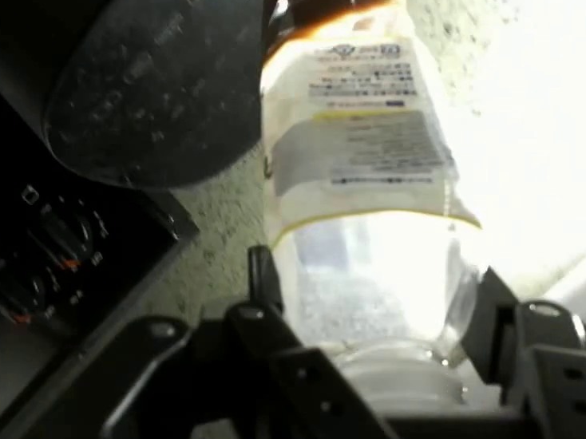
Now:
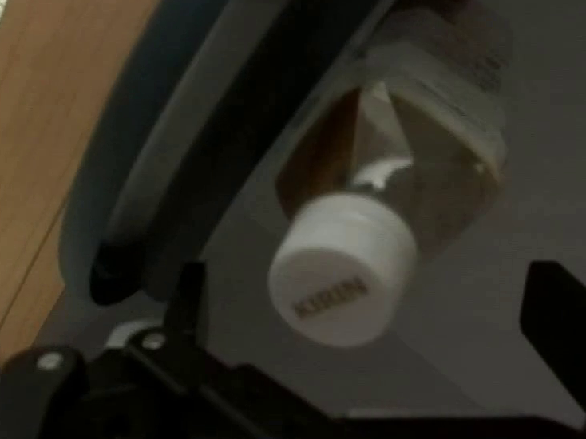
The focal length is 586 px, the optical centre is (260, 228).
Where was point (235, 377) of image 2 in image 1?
on the gripper
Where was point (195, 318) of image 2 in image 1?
on the gripper
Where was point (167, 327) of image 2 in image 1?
on the gripper
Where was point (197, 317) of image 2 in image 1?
on the gripper
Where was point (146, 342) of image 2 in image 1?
on the gripper
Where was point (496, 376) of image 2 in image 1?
out of view
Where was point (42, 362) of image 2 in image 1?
on the gripper
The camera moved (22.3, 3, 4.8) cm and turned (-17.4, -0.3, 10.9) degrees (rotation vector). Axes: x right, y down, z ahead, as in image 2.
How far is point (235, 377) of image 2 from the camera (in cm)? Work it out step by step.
Same point in image 1: it moves with the camera, so can't triangulate
Depth by eye ~ 9.7 cm
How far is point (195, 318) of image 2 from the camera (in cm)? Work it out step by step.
Same point in image 1: it moves with the camera, so can't triangulate
Depth by eye ~ 12.7 cm
